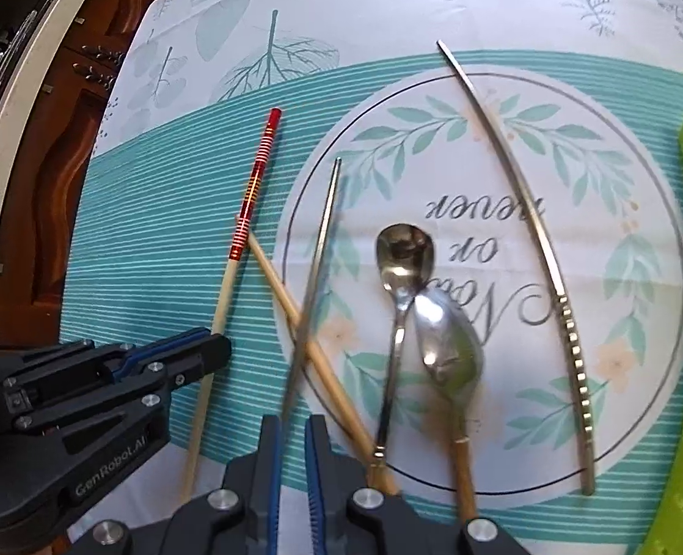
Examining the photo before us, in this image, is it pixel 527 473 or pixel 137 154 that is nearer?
pixel 527 473

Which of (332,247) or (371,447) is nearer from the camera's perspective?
(371,447)

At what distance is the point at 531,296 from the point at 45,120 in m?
0.520

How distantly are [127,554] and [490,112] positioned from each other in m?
0.206

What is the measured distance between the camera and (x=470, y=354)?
13.9 cm

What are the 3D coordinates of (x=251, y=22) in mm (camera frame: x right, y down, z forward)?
(-61, -204, 239)

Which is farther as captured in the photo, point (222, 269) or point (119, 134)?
point (119, 134)

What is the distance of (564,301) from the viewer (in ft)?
0.432

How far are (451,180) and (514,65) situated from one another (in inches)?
3.10

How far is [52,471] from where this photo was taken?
0.070 meters

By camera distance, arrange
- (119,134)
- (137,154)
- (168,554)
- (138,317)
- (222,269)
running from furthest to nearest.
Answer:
1. (119,134)
2. (137,154)
3. (138,317)
4. (222,269)
5. (168,554)

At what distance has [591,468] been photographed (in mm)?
111

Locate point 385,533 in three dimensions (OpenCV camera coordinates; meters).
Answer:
(0.011, 0.052, 0.064)

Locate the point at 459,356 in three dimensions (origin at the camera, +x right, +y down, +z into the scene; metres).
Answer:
(0.047, 0.030, 0.140)

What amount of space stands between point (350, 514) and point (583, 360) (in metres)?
0.110

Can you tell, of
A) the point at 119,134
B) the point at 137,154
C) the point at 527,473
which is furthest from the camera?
the point at 119,134

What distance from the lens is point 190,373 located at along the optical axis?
0.508ft

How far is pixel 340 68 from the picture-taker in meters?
0.197

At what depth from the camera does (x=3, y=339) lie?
0.951 feet

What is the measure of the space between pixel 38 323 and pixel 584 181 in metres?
0.520

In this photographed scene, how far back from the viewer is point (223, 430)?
0.610ft

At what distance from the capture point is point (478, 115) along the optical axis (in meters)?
0.160

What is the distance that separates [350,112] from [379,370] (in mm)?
132
